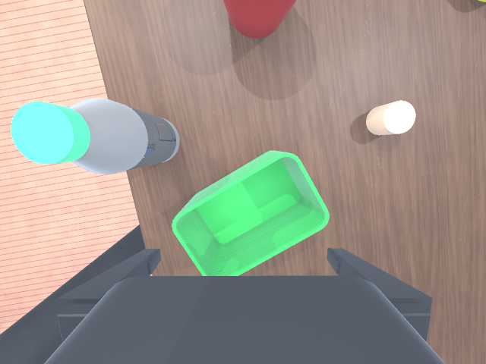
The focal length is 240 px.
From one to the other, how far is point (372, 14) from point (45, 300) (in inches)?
28.15

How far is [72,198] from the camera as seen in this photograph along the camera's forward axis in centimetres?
118.0

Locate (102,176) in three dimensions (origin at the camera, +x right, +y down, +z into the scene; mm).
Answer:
(-691, -24, 1165)

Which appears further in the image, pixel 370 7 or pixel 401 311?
pixel 370 7

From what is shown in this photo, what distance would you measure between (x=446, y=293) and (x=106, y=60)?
506 mm

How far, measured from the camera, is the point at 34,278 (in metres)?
1.242

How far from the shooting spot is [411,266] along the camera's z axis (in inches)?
11.95

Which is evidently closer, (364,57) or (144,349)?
(144,349)

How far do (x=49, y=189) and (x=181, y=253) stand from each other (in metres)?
1.245

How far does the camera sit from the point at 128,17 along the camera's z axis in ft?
0.834

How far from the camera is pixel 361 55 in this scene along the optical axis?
0.264 m

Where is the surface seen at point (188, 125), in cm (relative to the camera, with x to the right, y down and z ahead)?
(-6.4, -6.5, 27.3)

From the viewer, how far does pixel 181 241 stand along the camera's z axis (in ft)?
0.667

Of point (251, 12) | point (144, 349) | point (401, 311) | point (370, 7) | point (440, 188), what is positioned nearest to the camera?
point (144, 349)

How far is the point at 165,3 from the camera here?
253mm

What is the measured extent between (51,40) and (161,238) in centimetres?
129.9

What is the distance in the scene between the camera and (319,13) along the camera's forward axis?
256 mm
